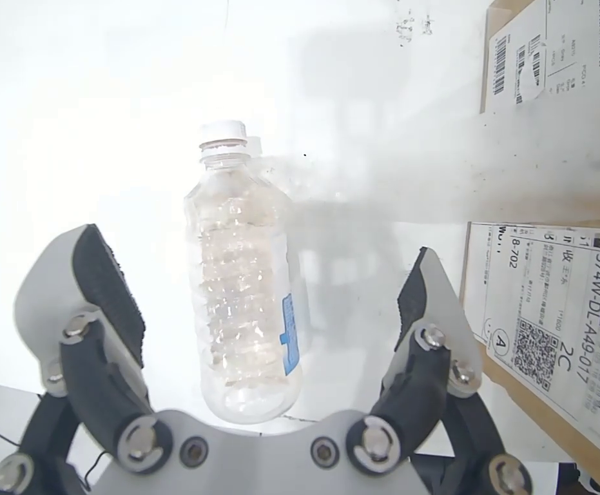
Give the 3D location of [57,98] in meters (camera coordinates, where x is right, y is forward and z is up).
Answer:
(-0.186, 0.206, 0.114)

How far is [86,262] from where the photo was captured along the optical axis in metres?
0.087

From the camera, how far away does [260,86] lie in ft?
0.686

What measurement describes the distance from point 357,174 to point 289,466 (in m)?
0.193

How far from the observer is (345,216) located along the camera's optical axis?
8.90 inches

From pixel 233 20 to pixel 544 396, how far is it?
28.2cm

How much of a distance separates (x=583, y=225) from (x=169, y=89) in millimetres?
248

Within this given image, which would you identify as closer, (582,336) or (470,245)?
(582,336)

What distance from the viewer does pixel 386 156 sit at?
219mm

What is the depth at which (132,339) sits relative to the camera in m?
0.091

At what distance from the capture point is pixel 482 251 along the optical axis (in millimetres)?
208

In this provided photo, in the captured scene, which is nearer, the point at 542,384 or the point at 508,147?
the point at 542,384

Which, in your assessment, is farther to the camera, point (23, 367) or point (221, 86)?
point (23, 367)

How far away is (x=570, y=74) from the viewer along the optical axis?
134mm

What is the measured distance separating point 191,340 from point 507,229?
0.228 meters

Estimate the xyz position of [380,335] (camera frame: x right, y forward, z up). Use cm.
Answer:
(6.0, 24.2, -6.6)

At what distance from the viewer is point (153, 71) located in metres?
0.205
